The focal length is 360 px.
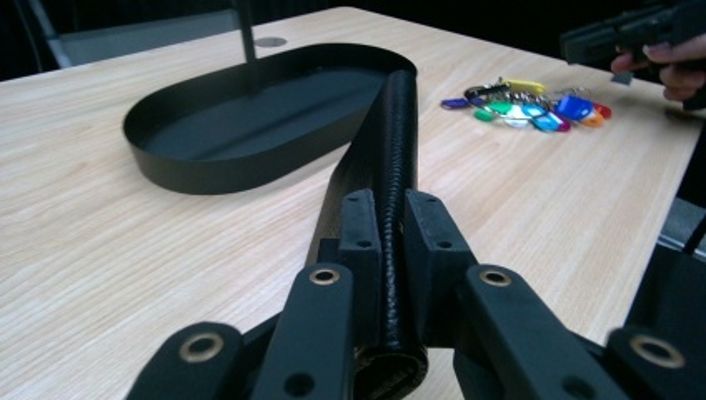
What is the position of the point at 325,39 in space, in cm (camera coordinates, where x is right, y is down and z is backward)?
(-4.3, -25.0, -55.9)

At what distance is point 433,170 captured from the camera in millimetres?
298

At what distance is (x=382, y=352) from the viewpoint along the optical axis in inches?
3.26

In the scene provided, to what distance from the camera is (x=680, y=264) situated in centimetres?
23.8

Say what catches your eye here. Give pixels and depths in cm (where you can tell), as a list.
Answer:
- oval black tray (250,117): 35.8 cm
- long black leather case (393,125)

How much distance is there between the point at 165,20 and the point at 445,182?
1.503m

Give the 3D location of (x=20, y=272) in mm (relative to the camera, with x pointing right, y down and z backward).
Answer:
(-194, 42, -210)

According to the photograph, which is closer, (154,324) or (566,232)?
(154,324)

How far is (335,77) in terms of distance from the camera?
1.429 ft

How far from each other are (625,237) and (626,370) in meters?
0.238

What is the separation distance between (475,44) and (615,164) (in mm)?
323

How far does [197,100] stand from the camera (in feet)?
1.186

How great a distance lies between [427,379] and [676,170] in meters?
0.292

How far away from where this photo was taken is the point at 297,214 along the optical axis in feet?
0.838

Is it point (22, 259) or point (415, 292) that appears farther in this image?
point (22, 259)

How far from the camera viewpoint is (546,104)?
37.9 centimetres

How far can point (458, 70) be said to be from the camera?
0.467 metres

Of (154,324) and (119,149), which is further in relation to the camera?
(119,149)
